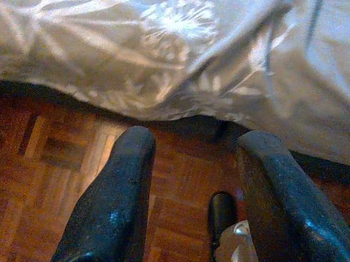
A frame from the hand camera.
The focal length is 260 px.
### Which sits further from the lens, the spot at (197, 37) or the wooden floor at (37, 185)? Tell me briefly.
That would be the wooden floor at (37, 185).

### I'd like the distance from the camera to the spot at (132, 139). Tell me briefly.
0.088 m from the camera.

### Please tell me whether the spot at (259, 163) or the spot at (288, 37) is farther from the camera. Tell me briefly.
The spot at (288, 37) is the farther one.

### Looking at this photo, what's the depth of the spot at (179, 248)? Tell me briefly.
Close to 0.655 m.

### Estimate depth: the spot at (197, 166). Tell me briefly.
Maybe 0.678 m.

